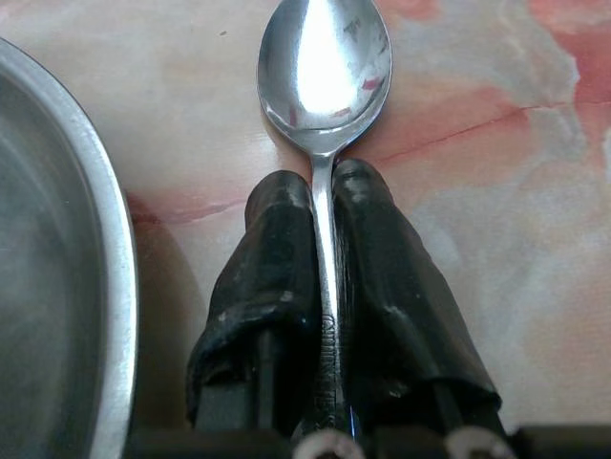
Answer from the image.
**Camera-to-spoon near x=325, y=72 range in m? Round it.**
0.11

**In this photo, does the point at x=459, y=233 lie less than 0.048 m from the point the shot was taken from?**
No.

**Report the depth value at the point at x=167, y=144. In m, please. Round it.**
0.11

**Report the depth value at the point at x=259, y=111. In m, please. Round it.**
0.12

